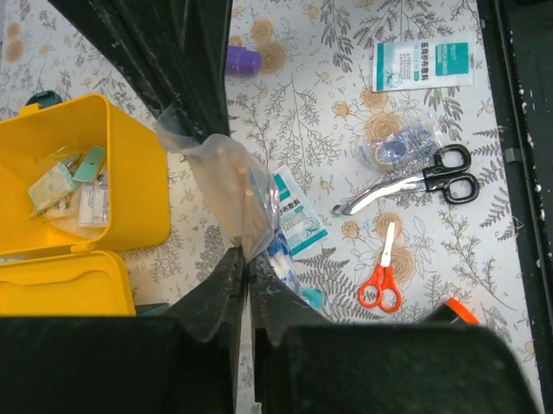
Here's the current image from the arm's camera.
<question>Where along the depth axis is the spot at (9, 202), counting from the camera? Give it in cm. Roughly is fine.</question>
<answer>47 cm.</answer>
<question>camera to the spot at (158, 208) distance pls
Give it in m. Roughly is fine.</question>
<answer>0.45 m.</answer>
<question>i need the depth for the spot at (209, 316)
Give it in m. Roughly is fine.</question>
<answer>0.08 m.</answer>
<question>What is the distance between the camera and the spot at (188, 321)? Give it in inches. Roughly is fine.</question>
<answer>3 in.</answer>
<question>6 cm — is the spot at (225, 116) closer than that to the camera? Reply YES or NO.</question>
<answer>NO.</answer>
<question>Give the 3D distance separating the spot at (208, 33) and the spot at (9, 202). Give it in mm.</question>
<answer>480 mm.</answer>
